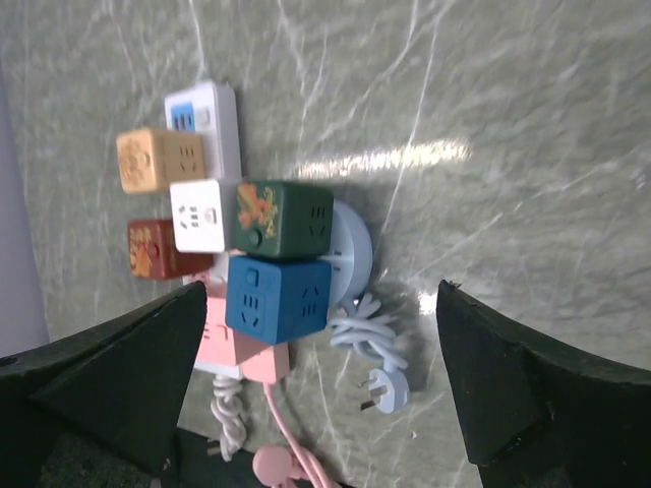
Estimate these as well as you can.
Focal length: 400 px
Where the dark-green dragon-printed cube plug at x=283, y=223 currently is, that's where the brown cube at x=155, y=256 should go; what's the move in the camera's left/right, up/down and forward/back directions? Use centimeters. 12.8 centimeters to the right, 2.7 centimeters up, 8.2 centimeters back.
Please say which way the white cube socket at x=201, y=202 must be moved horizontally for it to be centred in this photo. Right.
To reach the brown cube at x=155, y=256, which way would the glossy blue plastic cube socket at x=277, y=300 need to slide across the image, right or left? Left.
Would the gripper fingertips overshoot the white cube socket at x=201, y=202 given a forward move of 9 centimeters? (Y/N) N.
